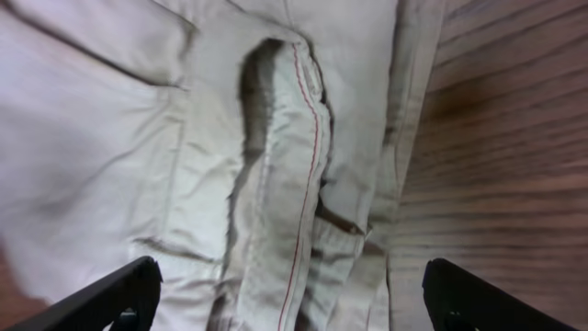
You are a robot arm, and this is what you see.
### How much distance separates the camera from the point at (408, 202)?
15.7 cm.

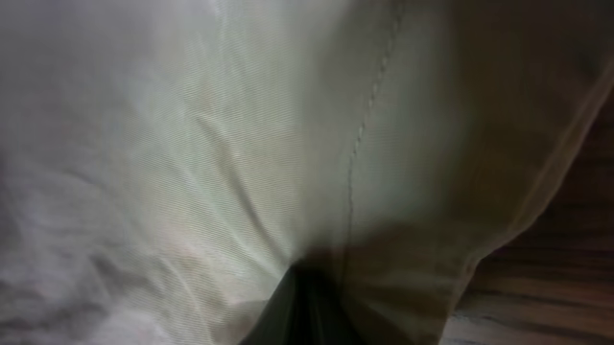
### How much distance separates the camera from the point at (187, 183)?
10.3 cm.

